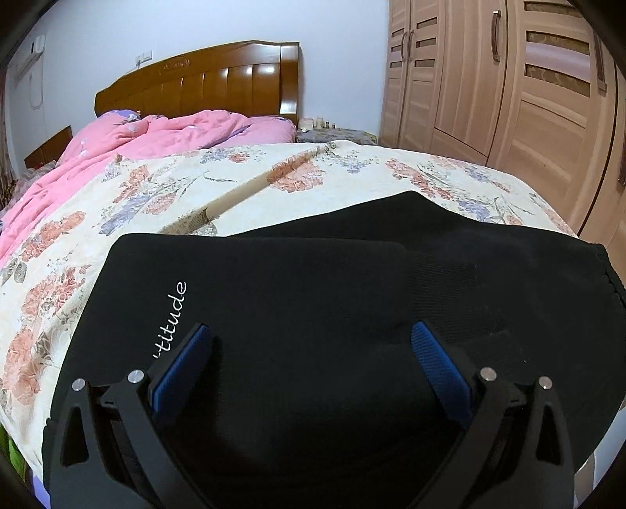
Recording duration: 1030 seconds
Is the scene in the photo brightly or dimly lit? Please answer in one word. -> Brightly.
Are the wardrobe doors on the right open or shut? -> The wardrobe doors are shut.
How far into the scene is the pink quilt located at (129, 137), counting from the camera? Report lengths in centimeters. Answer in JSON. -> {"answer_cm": 89.0}
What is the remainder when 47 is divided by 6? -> The remainder is five.
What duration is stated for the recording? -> The stated duration of the recording is 1030 seconds.
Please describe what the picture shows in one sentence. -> The picture shows a bedroom in which a two-pronged gripper is positioned at a piece of black fabric in front of a bed with floral and pink bedding, with wooden wardrobes to the right.
